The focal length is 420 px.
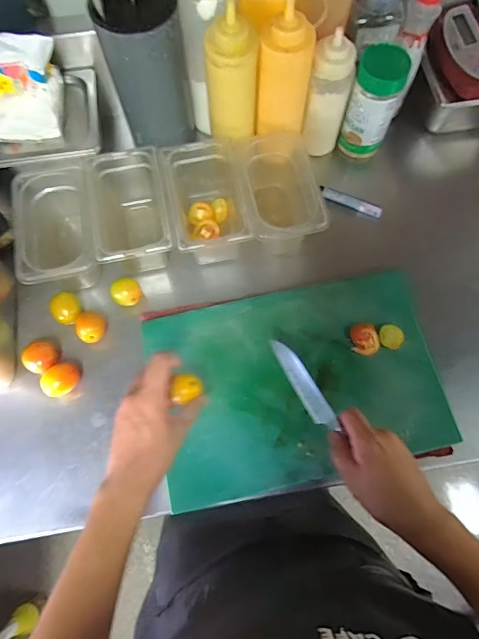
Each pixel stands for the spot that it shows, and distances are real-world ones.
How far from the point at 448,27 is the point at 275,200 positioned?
37.2cm

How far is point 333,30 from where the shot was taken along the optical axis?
1.798 ft

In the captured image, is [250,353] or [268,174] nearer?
[250,353]

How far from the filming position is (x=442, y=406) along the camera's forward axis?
56.0 centimetres

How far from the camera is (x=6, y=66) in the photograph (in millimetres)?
559

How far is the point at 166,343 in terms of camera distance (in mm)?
587

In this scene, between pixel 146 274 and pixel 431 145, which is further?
pixel 431 145

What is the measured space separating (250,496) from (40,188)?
51.6 cm

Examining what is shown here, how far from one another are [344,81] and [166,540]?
739 millimetres

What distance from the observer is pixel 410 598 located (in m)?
0.39

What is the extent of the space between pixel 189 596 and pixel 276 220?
1.722 feet

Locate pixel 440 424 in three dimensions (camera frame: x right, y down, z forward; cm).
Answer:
(26.5, 13.9, 55.3)

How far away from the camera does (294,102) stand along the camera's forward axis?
23.67 inches

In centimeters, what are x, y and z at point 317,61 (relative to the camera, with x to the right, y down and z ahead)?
(10.5, -34.8, 56.5)

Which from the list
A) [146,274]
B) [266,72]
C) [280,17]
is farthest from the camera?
[146,274]

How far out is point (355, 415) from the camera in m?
0.48

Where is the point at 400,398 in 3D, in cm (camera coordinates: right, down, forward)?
(21.6, 10.6, 56.2)

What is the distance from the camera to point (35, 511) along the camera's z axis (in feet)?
1.78

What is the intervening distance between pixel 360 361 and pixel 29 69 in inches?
23.64

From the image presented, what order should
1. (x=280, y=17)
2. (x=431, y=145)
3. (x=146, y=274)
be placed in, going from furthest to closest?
1. (x=431, y=145)
2. (x=146, y=274)
3. (x=280, y=17)

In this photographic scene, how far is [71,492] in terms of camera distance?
55.3cm

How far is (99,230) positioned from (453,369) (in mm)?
562
